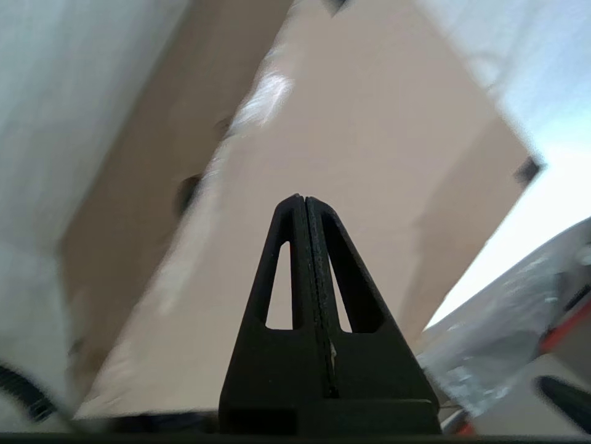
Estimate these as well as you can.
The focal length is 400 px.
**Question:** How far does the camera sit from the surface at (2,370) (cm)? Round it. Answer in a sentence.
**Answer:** Relative to the camera, the surface at (2,370) sits at a depth of 33 cm.

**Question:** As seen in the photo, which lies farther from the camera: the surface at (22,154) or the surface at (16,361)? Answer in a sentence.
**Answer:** Of the surface at (22,154) and the surface at (16,361), the more distant from the viewpoint is the surface at (16,361).

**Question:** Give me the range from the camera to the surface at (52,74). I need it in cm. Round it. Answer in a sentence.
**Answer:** Relative to the camera, the surface at (52,74) sits at a depth of 27 cm.

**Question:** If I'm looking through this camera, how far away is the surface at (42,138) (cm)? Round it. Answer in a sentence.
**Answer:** The distance from the camera to the surface at (42,138) is 29 cm.

